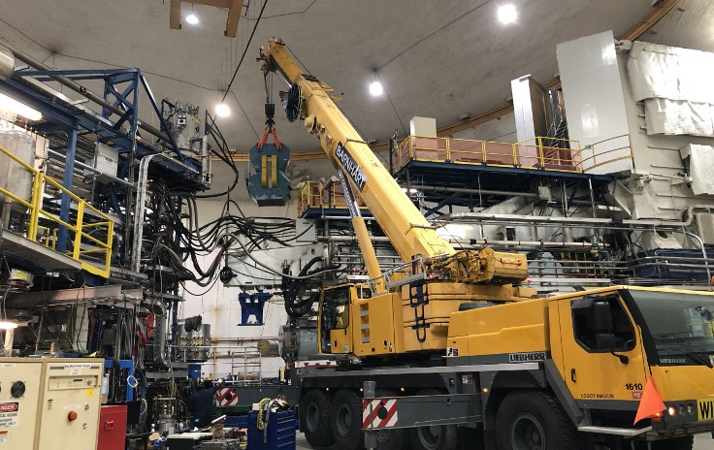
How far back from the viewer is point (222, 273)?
1614 centimetres

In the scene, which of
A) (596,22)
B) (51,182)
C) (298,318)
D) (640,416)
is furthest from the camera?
(596,22)

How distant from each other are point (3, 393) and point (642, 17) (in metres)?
22.5

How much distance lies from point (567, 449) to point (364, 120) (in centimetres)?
2182

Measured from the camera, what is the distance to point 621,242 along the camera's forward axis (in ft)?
58.4

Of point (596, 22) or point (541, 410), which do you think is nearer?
point (541, 410)

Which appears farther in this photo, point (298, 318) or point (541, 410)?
point (298, 318)

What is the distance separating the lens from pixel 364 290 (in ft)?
35.2

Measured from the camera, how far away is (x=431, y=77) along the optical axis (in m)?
22.7

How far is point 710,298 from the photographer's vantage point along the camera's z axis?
20.8ft

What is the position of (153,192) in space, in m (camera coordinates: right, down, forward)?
(-5.11, -0.82, 13.20)

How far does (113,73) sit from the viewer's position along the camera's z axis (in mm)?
11242

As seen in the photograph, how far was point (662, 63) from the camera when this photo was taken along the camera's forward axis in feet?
60.0

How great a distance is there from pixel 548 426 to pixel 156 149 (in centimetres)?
1024

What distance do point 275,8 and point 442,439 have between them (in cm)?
1620

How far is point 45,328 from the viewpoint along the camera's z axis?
32.7ft

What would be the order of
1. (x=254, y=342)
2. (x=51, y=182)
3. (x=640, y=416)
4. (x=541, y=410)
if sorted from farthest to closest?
(x=254, y=342)
(x=51, y=182)
(x=541, y=410)
(x=640, y=416)

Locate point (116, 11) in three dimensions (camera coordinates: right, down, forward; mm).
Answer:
(-8439, -7518, 18469)

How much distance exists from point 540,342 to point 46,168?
8.78 meters

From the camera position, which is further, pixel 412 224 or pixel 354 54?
pixel 354 54

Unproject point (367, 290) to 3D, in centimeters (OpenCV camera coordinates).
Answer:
(21, 134, 1077)

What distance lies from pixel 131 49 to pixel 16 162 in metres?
14.7

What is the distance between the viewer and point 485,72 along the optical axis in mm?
22344
